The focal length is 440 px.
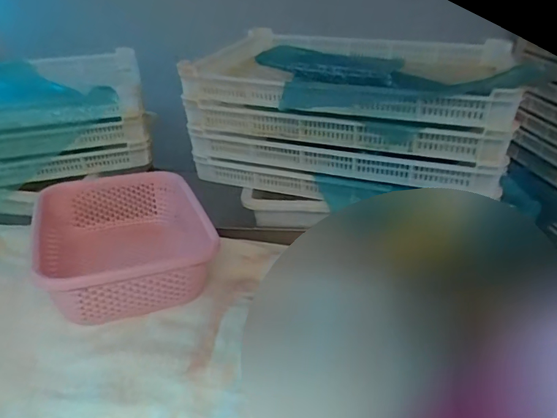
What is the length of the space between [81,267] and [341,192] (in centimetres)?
46.7

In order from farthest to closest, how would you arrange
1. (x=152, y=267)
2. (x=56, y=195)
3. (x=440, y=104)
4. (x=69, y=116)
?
(x=69, y=116), (x=56, y=195), (x=440, y=104), (x=152, y=267)

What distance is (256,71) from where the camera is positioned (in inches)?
37.70

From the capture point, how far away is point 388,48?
37.24 inches

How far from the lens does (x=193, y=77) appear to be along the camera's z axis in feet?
2.576

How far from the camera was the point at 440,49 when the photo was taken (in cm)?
94.1

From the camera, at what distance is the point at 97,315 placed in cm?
59.9

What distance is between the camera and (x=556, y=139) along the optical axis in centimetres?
131.6

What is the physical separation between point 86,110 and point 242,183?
1.145 feet

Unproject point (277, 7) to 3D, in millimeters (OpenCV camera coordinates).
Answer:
(-1, -348, 754)

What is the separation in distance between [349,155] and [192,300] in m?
0.362

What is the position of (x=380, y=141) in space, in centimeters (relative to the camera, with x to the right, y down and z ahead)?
(17.1, -11.2, 73.1)

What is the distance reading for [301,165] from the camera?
81.8 centimetres

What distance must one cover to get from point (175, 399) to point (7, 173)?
636mm

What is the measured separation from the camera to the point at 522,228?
4.567 ft

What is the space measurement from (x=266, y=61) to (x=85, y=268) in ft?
1.830

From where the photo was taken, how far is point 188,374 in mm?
565

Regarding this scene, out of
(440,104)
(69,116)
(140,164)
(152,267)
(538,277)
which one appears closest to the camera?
(152,267)

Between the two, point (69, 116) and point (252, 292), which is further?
point (69, 116)

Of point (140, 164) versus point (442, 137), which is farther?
point (140, 164)

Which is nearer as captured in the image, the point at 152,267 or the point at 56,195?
the point at 152,267

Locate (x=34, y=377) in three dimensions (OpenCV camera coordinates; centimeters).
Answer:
(-31.5, 21.6, 56.3)

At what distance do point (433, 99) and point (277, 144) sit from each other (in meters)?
0.285
